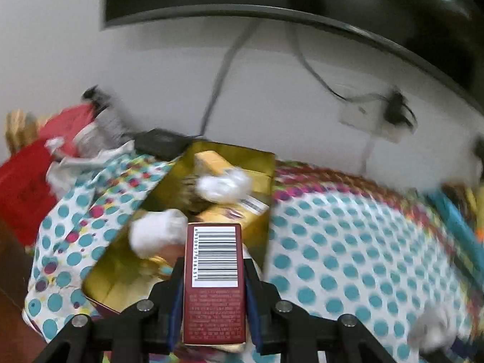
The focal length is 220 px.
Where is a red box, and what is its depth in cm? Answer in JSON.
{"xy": [214, 286], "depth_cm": 9.6}
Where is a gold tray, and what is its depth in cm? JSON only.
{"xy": [121, 278], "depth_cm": 22.7}
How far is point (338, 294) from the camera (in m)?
0.221
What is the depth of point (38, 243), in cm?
30.0
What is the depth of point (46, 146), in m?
0.343
